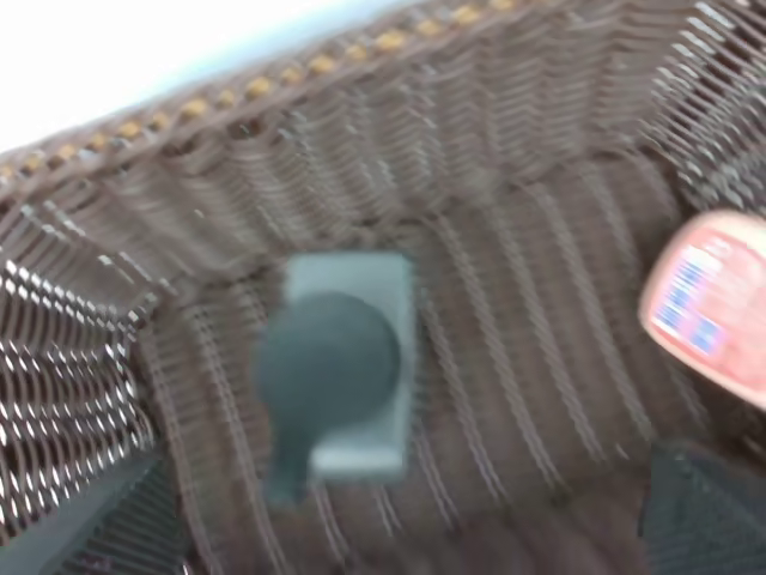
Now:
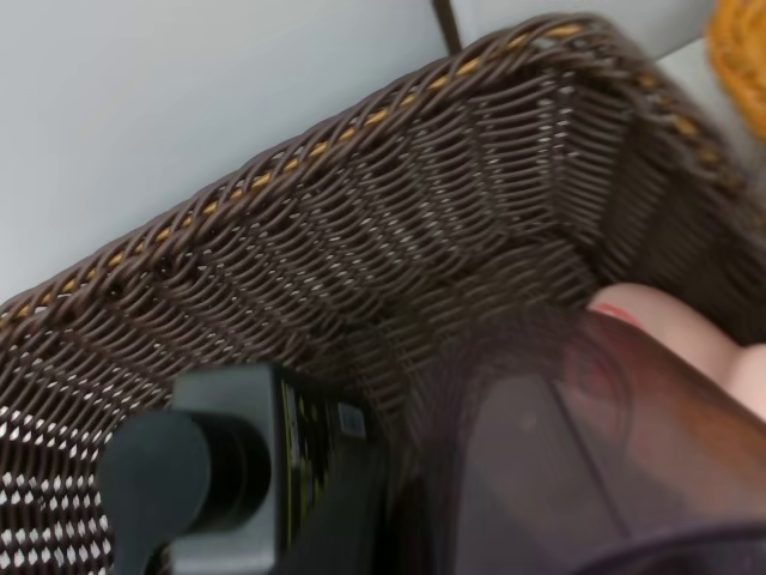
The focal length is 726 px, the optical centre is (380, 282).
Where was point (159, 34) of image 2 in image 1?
out of view
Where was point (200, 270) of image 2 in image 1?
[280, 134]
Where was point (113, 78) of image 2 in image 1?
out of view
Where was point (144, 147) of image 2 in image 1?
out of view
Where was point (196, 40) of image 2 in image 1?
out of view
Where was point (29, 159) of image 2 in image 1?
out of view
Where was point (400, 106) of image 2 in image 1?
out of view
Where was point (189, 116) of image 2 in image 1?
out of view
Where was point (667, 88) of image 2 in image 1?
out of view
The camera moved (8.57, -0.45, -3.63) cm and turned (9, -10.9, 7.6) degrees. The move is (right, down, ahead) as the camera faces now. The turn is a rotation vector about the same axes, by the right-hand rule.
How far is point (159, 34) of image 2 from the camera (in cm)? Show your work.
Same point in image 1: out of view, so can't triangulate
Estimated depth ≈ 27.7 cm
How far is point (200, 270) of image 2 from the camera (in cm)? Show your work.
Same point in image 1: (280, 134)
Lens distortion: small
Corrected for the turn = (280, 134) rotated by (-9, 10.9, -7.6) degrees = (409, 256)
Parallax in x = 409 − 200 = 209 px
Pixels from centre = 409 − 380 = 29 px
Depth = (focal length × move right − pixels from centre × move ahead) ÷ parallax = (726 × 8.57 − 29 × (-3.63)) ÷ 209 = (6221.82 − (-105.27)) ÷ 209 = 6327.09 ÷ 209 = 30.3 cm
